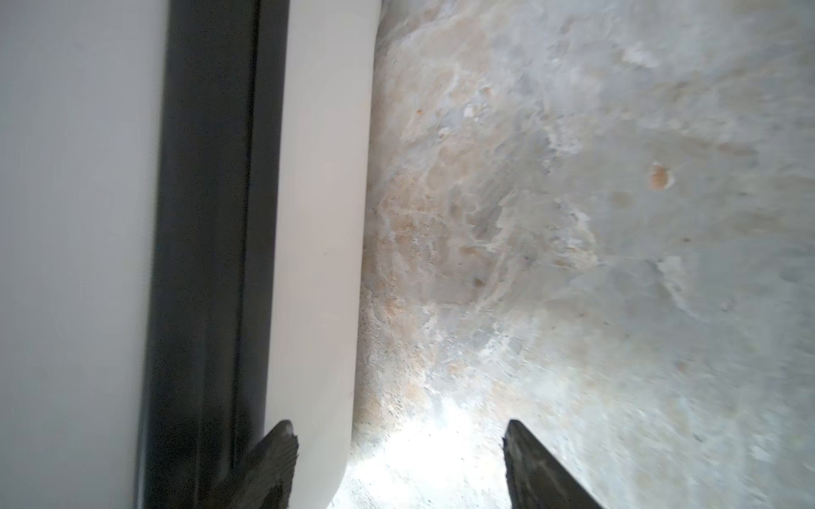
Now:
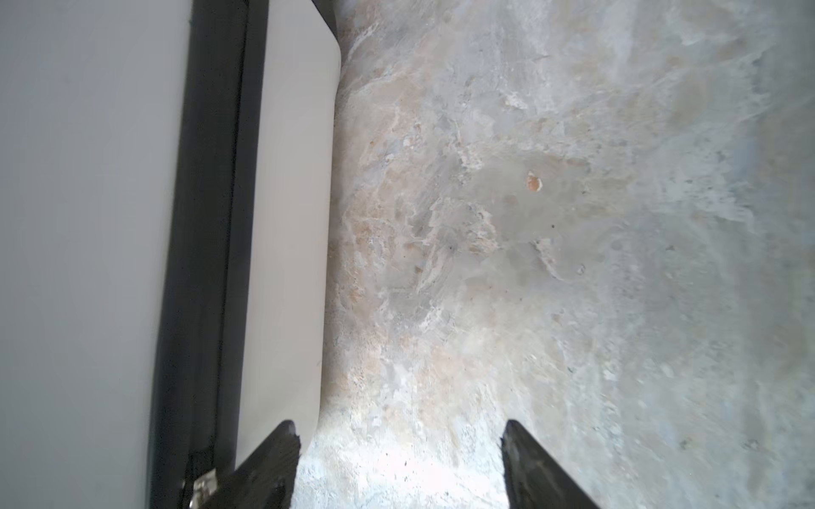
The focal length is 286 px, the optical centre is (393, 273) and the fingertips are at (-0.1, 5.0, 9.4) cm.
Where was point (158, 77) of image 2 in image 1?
out of view
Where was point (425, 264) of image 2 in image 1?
[488, 277]
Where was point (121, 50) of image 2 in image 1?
out of view
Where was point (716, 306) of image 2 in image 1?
out of view
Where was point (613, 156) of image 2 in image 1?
[800, 143]
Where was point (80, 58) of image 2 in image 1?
out of view
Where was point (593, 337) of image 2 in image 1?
[738, 398]
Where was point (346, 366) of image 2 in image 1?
[379, 390]
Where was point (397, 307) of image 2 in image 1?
[448, 327]
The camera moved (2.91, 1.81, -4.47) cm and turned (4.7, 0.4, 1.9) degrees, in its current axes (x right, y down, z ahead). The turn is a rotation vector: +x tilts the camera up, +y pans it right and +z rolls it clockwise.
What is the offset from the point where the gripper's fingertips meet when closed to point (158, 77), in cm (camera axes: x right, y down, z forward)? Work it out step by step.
Match in image 1: out of view, so can't triangulate
Depth by eye ≈ 9.0 cm
Right of the camera ≈ -7.4 cm
Down from the camera ≈ -5.8 cm
Offset = (right, down, depth) - fingertips = (-7.4, -5.8, 9.0) - (-0.1, 5.0, 9.4) = (-7.3, -10.8, -0.4) cm
Would the fingertips close on that exact spot? no
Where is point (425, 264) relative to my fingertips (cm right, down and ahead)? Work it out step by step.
Match in image 1: (488, 277)
Lens distortion: small
Corrected for the turn = (488, 277) rotated by (-4.7, -0.4, -1.9) degrees = (487, 297)
Disparity in x = 487 - 425 = 62 px
Pixels from centre = 487 - 393 = 94 px
Depth = (focal length · move right - pixels from centre · move ahead) / disparity = (286 · 2.91 - 94 · (-4.47)) / 62 = (832.26 - (-420.18)) / 62 = 1252.44 / 62 = 20.2 cm
Right of the camera = (x - centre x) · depth / focal length = (425 - 393) · 20.2 / 286 = 2.3 cm
Down from the camera = (y - centre y) · depth / focal length = (264 - 273) · 20.2 / 286 = -0.6 cm
Offset = (right, down, depth) - fingertips = (2.3, -0.6, 20.2) - (-0.1, 5.0, 9.4) = (2.4, -5.6, 10.8) cm
Would the fingertips close on that exact spot? no
